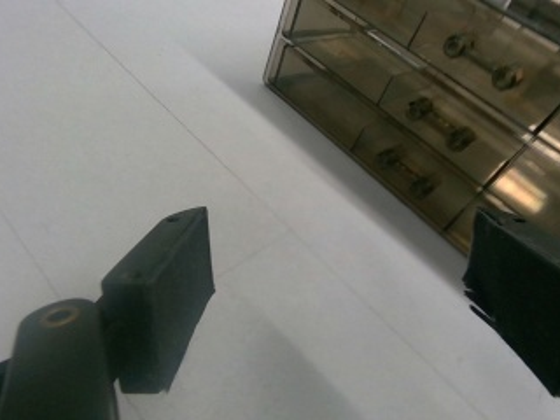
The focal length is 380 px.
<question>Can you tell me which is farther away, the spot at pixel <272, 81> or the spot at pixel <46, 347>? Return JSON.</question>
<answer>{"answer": "spot at pixel <272, 81>"}</answer>
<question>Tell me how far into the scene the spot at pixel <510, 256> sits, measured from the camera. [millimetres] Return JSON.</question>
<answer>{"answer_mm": 80}</answer>
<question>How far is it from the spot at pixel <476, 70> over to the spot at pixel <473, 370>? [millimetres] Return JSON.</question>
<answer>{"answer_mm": 129}</answer>
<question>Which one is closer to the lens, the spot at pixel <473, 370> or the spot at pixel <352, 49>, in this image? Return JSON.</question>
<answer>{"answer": "spot at pixel <473, 370>"}</answer>
